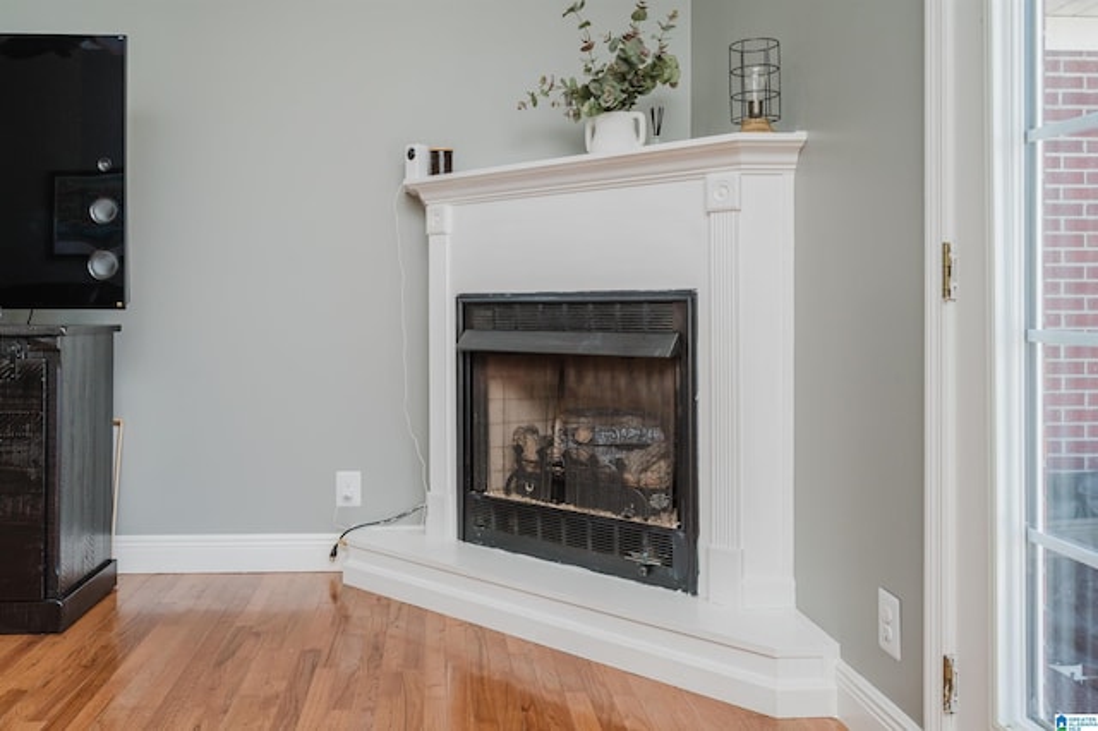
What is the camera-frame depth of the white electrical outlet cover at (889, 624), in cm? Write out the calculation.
Opposite edges: (888, 591), (889, 656)
Real size across the line of sight ≈ 13.4 cm
Apparent size = √((889 - 888)² + (656 - 591)²) = 65 px
Focal length ≈ 950 px
Depth = focal length × real size / apparent size = 950 × 13.4 / 65 = 195.8 cm
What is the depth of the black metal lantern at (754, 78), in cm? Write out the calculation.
Opposite edges: (756, 37), (755, 130)
Real size across the line of sight ≈ 25.8 cm
Apparent size = √((756 - 755)² + (130 - 37)²) = 93 px
Depth = focal length × real size / apparent size = 950 × 25.8 / 93 = 263.5 cm
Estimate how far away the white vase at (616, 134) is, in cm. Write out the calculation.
Opposite edges: (584, 134), (647, 129)
Real size across the line of sight ≈ 19.4 cm
Apparent size = √((647 - 584)² + (134 - 129)²) = 63 px
Depth = focal length × real size / apparent size = 950 × 19.4 / 63 = 292.5 cm
